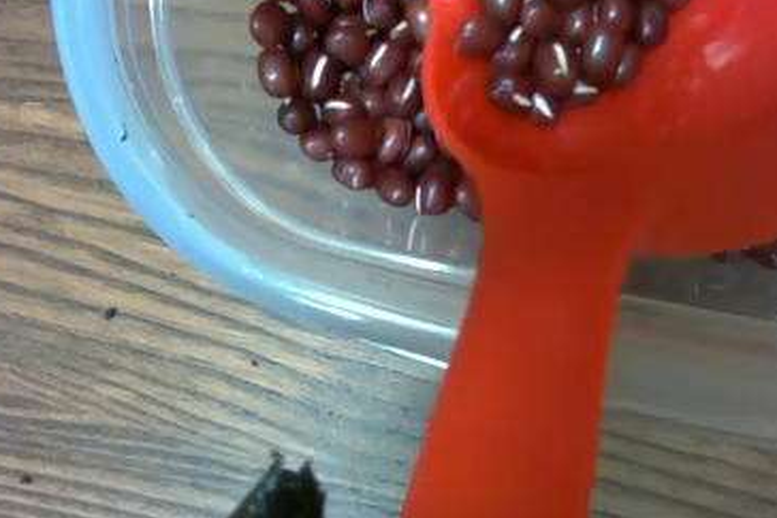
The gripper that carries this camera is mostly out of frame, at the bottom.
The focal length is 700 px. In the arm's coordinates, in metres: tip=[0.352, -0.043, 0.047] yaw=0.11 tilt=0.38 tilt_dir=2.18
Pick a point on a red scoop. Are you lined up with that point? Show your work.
Red scoop: at (504, 406)
Going straight down, the gripper lands at: (460, 393)
Error right in the image ≈ 0.015 m
Error up in the image ≈ 0.024 m
Image right, in the arm's axes = (cos(yaw), sin(yaw)) = (cos(0.11), sin(0.11)) = (0.994, 0.110)
Image up, in the arm's axes = (-sin(yaw), cos(yaw)) = (-0.110, 0.994)
Move = error right * image right + error up * image up = 0.015 * (0.994, 0.110) + 0.024 * (-0.110, 0.994) = (0.012, 0.026) m
Goal = tip + move = (0.352, -0.043) + (0.012, 0.026) = (0.364, -0.017) m
Distance to move = sqrt(0.012^2 + 0.026^2) = 0.029 m
Lined up (within 0.02 m)? 0.029 >= 0.02, so no
